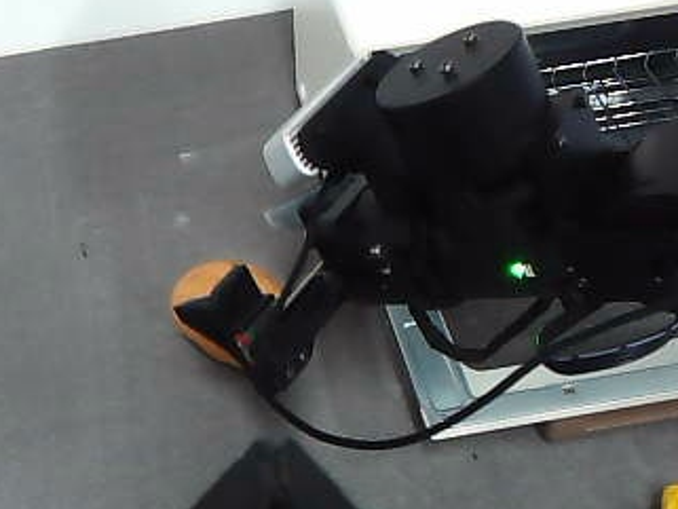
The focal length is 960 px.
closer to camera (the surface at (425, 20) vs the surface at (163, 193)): surface at (425, 20)
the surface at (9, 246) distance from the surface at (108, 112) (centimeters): 17
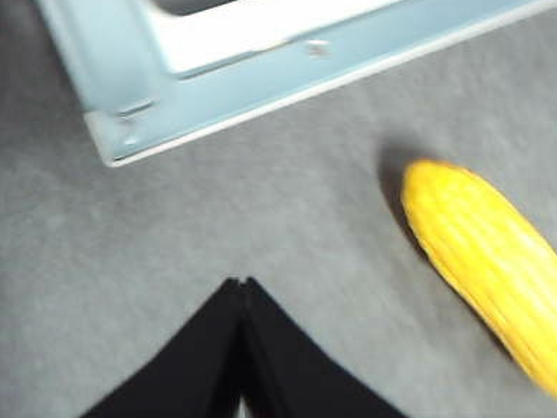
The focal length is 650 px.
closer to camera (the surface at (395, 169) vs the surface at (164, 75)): surface at (164, 75)
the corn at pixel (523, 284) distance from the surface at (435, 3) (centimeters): 12
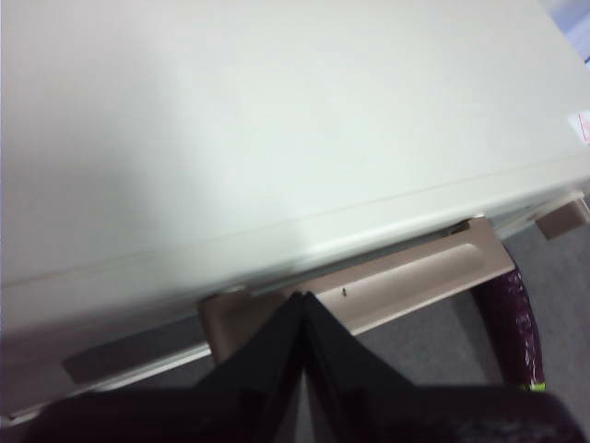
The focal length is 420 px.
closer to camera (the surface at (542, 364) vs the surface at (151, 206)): surface at (151, 206)
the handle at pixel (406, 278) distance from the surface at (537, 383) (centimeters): 29
